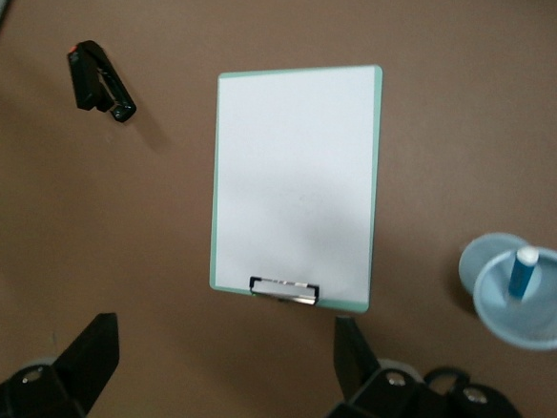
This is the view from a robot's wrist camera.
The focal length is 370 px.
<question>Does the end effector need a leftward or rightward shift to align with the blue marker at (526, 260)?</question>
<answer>right</answer>
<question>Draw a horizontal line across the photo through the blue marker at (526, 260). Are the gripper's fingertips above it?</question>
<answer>no</answer>
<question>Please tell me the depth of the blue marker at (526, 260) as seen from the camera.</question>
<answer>30.3 centimetres</answer>
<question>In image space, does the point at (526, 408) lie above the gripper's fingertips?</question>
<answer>no</answer>
